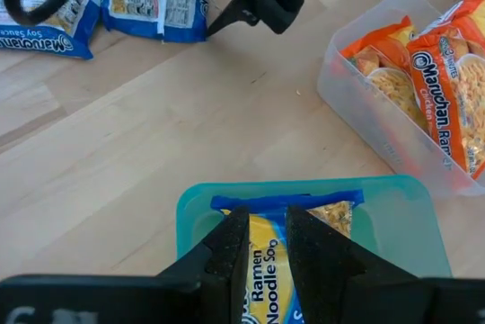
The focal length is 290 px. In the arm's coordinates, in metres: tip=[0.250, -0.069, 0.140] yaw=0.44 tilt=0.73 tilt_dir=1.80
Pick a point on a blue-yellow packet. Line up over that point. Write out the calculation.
Blue-yellow packet: at (262, 269)
Where the gripper would land: (219, 248)
Error right in the picture ≈ 0.026 m
Error up in the picture ≈ -0.017 m
Picture right, in the arm's axes = (cos(yaw), sin(yaw)) = (cos(0.44), sin(0.44)) = (0.905, 0.426)
Picture up, in the arm's axes = (-sin(yaw), cos(yaw)) = (-0.426, 0.905)
Move = error right * picture right + error up * picture up = 0.026 * (0.905, 0.426) + (-0.017) * (-0.426, 0.905) = (0.031, -0.004) m
Target = tip + move = (0.250, -0.069) + (0.031, -0.004) = (0.281, -0.073) m
Length of the move = sqrt(0.031^2 + (-0.004)^2) = 0.031 m
Already lined up (within 0.02 m)? 0.031 >= 0.02, so no
